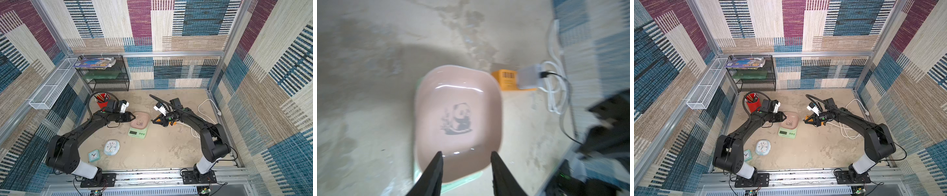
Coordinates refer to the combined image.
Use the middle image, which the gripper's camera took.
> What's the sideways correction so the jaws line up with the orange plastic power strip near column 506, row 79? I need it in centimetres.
right by 9.2
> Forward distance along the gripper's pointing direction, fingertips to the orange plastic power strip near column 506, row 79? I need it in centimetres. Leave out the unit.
19.0
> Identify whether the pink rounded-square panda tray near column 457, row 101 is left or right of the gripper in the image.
left
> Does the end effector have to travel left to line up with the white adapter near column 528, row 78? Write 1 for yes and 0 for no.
0
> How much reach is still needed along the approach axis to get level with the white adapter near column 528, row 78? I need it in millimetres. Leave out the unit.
193
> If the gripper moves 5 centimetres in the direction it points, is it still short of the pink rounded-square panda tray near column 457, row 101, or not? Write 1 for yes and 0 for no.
1
